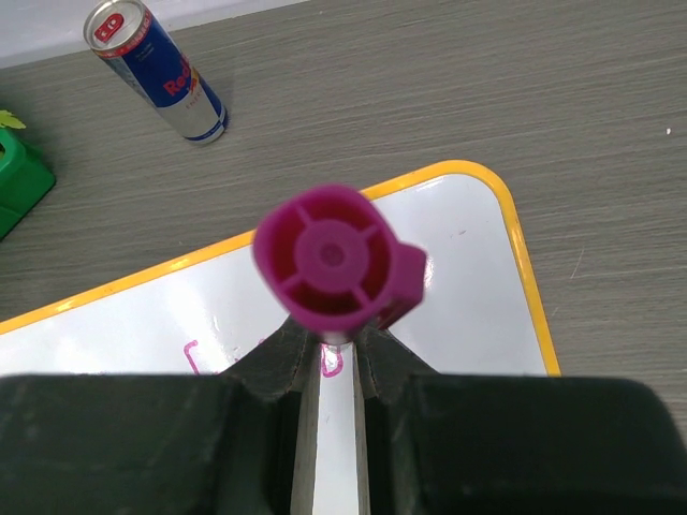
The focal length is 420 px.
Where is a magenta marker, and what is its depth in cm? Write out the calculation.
Location: (333, 262)
Endpoints: (284, 305), (387, 224)
Apparent span = sqrt((387 - 284)^2 + (305 - 224)^2) = 131 px
True span ≈ 2.1 cm
Depth = focal length * true span / apparent span = 420 * 2.1 / 131 = 6.7 cm
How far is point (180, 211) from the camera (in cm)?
40.4
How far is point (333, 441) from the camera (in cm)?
20.5
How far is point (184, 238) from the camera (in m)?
0.395
